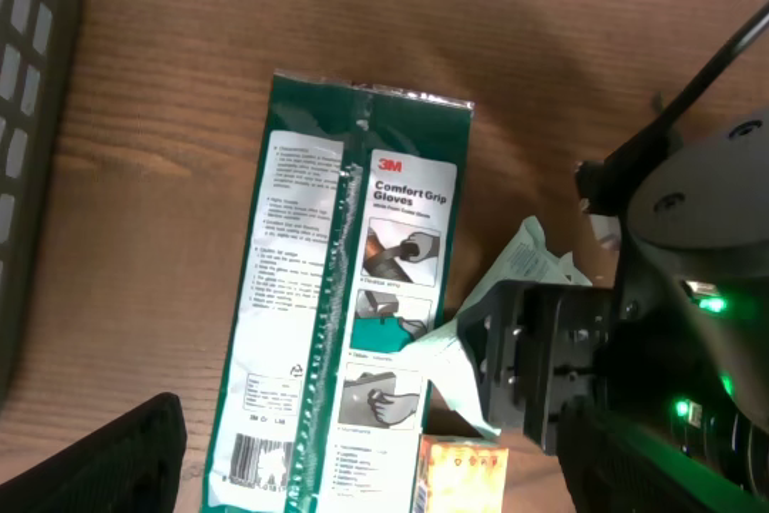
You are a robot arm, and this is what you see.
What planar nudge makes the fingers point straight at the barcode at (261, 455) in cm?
6.4 cm left, 15.8 cm down.
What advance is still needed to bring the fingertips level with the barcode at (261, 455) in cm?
12.7 cm.
